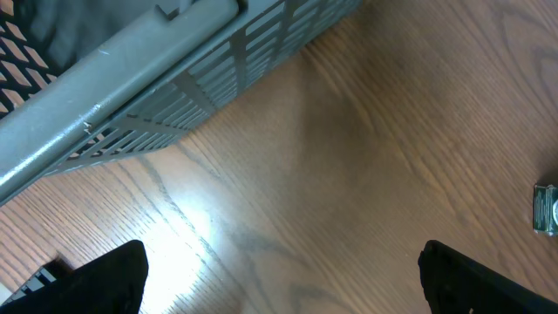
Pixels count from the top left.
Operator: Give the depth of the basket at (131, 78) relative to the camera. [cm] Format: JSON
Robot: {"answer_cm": 10.7}
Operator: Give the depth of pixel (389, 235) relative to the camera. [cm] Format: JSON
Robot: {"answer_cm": 37.4}
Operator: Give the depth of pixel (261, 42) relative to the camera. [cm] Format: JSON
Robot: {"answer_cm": 18.2}
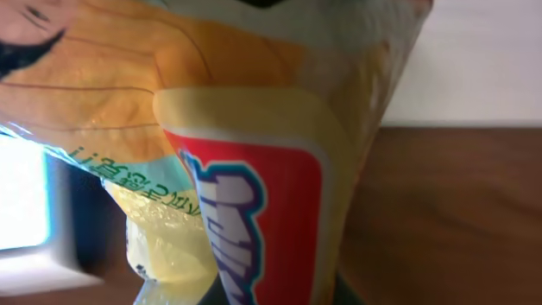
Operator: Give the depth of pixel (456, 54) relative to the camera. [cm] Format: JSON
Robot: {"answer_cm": 30.8}
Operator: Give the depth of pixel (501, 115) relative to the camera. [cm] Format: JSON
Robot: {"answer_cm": 28.2}
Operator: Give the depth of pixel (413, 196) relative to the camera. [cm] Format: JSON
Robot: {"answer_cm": 26.9}
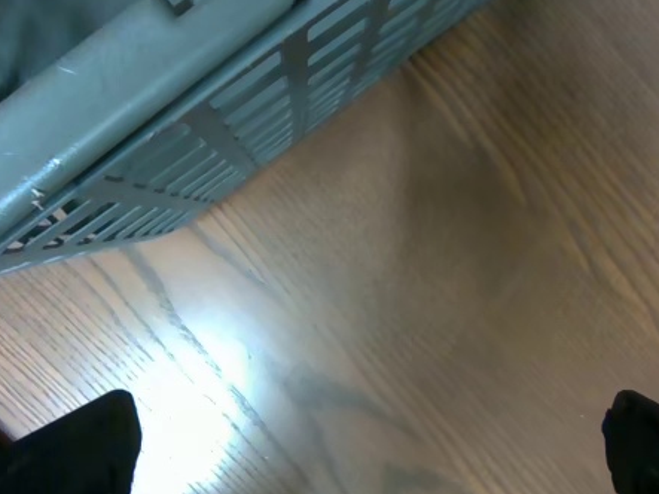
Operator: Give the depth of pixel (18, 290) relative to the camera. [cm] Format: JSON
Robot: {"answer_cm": 35.4}
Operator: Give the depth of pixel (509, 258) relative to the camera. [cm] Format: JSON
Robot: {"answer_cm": 35.7}
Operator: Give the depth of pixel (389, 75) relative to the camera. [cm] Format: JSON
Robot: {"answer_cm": 35.8}
